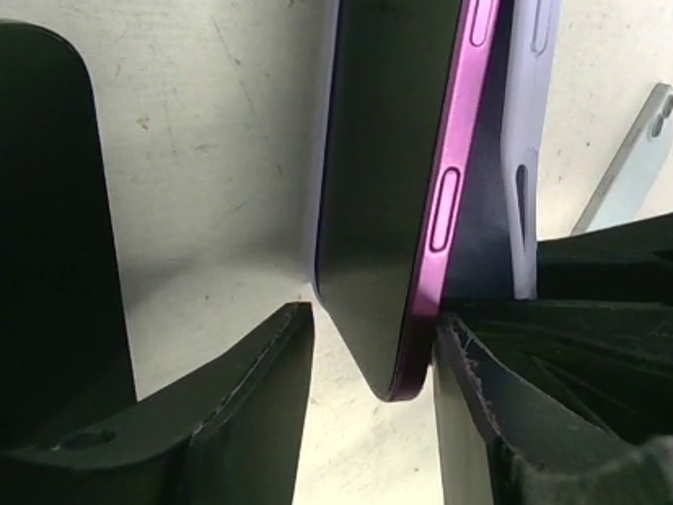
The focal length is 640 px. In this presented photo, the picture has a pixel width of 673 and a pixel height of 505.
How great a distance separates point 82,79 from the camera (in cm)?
12.6

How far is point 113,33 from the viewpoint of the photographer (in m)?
0.133

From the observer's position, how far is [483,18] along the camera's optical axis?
0.372 feet

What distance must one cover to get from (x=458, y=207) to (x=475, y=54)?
0.031m

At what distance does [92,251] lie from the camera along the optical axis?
0.140 metres

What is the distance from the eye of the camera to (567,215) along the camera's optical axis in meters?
0.360

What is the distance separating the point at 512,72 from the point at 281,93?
2.82 inches

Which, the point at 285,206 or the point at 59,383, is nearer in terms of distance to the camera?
the point at 59,383

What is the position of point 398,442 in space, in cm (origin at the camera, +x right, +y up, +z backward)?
(2.8, -8.6, -28.9)

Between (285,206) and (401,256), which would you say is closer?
(401,256)

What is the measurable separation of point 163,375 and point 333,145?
7.6 centimetres

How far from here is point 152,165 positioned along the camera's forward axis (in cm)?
15.0

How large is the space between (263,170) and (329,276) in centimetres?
3.5

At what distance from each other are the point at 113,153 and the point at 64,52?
0.083ft

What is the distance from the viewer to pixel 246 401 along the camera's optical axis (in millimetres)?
91

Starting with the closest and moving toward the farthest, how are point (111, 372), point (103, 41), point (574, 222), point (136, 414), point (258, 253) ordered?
point (136, 414)
point (103, 41)
point (111, 372)
point (258, 253)
point (574, 222)

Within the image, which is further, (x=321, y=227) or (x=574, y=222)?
(x=574, y=222)

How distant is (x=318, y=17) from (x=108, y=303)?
3.58 inches

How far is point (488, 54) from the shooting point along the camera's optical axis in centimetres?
11.7

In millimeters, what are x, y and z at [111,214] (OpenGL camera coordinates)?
(-50, 9, -146)

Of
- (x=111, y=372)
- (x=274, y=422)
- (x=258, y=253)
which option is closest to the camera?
(x=274, y=422)

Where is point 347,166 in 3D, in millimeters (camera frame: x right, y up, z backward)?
(3, 22, -165)

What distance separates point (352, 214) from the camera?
16.5 cm
